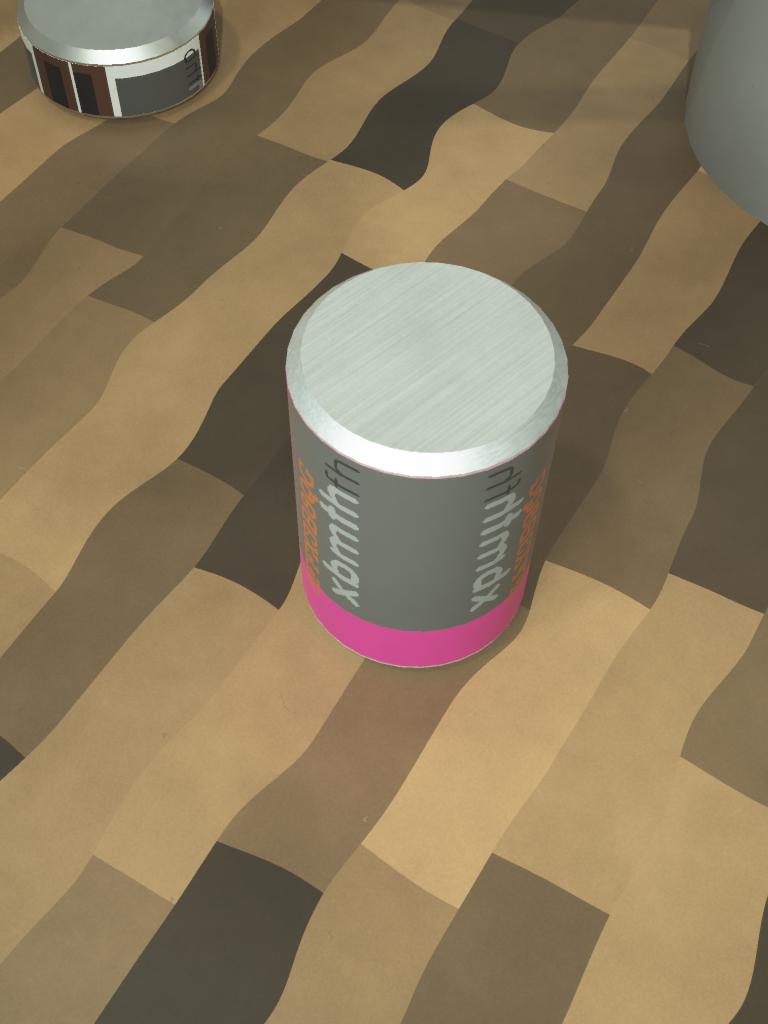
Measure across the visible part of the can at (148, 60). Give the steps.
Real span ≈ 8.1 cm
Edges: (28, 60), (217, 60)
Apparent span = 217 − 28 = 189 px
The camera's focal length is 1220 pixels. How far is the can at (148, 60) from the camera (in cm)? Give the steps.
Depth = focal length × real span / apparent span = 1220 × 8.1 / 189 = 52.3 cm
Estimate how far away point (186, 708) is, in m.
0.379
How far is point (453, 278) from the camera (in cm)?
33.3
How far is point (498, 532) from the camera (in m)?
0.331
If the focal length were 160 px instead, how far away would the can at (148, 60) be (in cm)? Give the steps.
Depth = focal length × real span / apparent span = 160 × 8.1 / 189 = 6.9 cm
